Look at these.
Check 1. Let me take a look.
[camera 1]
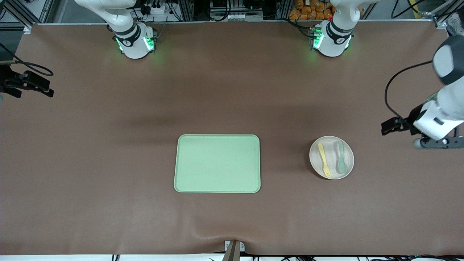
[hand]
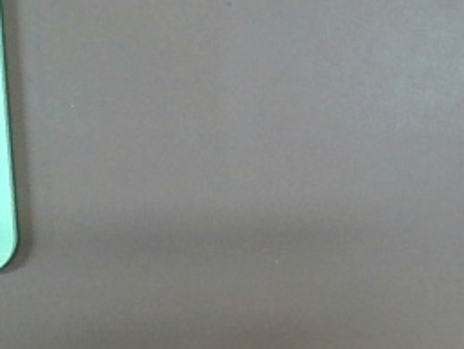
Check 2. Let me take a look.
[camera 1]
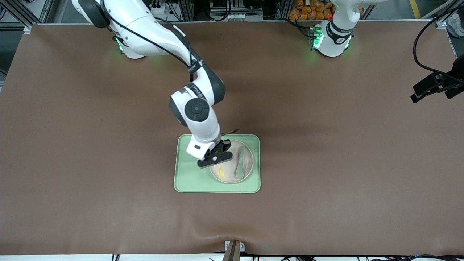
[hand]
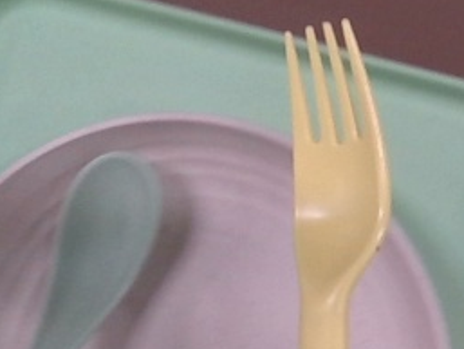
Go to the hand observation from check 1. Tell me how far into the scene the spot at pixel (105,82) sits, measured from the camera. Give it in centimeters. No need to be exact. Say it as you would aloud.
Sixty-two centimetres.
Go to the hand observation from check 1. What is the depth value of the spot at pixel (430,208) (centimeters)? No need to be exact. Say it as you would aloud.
Fifty-seven centimetres.
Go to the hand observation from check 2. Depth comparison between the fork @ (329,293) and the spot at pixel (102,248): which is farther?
The spot at pixel (102,248).
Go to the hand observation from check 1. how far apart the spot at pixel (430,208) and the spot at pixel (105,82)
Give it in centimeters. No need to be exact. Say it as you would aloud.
Twenty-nine centimetres.
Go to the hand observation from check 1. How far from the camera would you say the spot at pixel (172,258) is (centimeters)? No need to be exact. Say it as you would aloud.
Sixty-two centimetres.
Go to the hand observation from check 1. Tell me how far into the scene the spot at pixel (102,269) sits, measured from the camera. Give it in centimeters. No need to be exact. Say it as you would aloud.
Sixty-four centimetres.
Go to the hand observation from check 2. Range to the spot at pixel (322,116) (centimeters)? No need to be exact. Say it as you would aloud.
Seventeen centimetres.
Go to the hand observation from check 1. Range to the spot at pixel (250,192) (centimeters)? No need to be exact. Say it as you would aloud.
Sixty centimetres.
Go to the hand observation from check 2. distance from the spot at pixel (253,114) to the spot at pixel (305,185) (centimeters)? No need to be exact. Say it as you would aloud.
Twelve centimetres.
